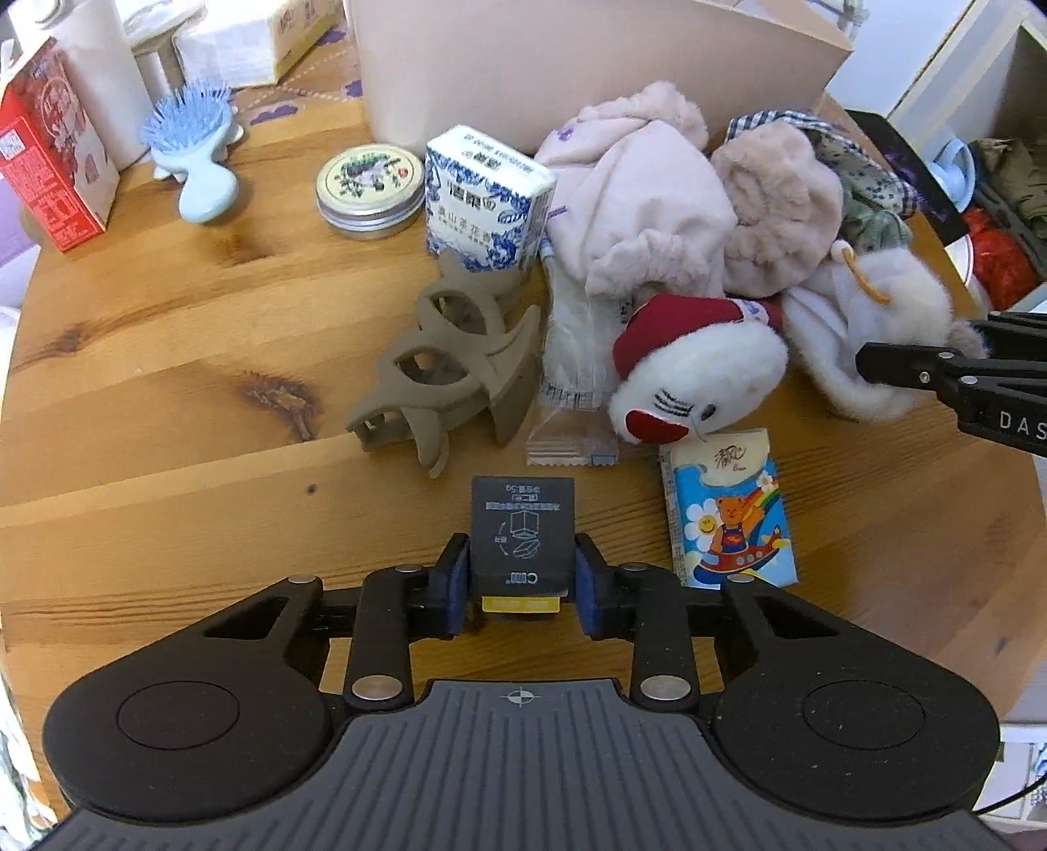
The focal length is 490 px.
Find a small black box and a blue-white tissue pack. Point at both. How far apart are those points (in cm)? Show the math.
Small black box: at (522, 531), depth ≈ 13.6 cm
Blue-white tissue pack: at (485, 203), depth ≈ 16.0 cm
Offset across the image ≈ 10.9 cm
Depth offset = 16.0 - 13.6 = 2.4 cm
Distance = √(offset across the image² + depth offset²) = √(10.9² + 2.4²) = 11.2 cm
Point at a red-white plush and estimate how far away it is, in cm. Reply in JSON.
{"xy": [694, 374], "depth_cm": 14.6}
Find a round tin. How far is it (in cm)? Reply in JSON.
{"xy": [370, 190], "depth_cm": 19.6}
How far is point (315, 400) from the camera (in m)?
0.186
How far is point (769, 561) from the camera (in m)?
0.163
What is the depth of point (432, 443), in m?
0.159
